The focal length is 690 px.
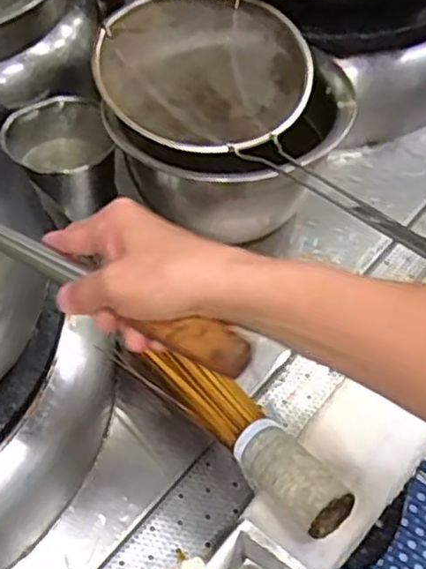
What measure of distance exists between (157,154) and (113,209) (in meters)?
0.29

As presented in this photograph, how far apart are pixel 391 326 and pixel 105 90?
48.6cm

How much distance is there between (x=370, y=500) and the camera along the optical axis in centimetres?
59.0

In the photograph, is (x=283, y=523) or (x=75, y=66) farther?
(x=75, y=66)

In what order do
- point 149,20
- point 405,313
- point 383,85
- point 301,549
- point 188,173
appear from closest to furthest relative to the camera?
point 405,313, point 301,549, point 188,173, point 149,20, point 383,85

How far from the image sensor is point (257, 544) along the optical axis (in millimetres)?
553

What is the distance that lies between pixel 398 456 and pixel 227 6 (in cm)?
55.7

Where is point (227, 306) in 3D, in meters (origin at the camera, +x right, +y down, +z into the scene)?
(0.009, 0.014, 0.417)

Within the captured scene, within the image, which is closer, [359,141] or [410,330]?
[410,330]

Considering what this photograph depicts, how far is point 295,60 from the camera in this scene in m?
0.83

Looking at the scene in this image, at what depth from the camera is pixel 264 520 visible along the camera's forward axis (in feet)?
1.87

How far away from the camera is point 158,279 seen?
418 millimetres

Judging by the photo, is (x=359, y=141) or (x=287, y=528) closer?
(x=287, y=528)

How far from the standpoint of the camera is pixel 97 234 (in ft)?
1.50

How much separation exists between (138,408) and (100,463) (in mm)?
71

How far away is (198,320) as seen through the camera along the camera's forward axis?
42.9 centimetres

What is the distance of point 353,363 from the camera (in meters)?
0.42

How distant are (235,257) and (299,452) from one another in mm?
222

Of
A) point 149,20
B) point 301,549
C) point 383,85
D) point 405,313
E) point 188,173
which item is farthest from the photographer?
point 383,85

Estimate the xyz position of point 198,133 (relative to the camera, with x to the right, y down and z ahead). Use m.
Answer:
(-0.017, -0.159, 0.769)

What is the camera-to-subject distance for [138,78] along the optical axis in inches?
31.52

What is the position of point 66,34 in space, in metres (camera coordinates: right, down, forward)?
(-0.198, -0.331, 0.963)

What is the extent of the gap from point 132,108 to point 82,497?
0.41 meters
